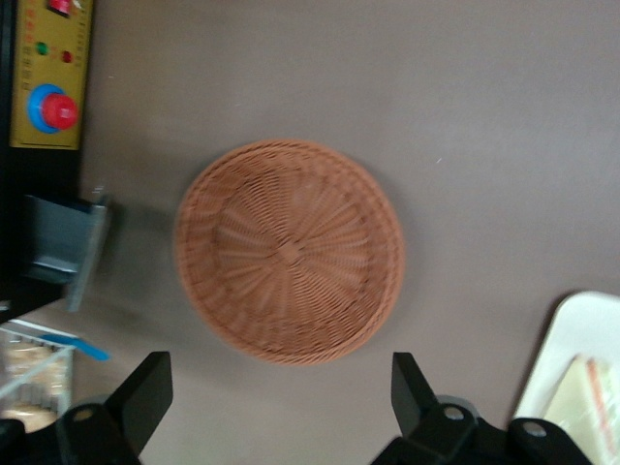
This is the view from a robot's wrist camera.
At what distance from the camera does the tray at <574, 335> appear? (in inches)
About 18.8 inches
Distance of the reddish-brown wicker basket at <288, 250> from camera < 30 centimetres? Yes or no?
No
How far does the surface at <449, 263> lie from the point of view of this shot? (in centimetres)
About 48.8 centimetres
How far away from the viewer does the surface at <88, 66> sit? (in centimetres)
About 50.7 centimetres
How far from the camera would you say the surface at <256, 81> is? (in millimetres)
About 477 millimetres
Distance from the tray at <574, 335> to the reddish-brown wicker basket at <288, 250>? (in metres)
About 0.385 metres
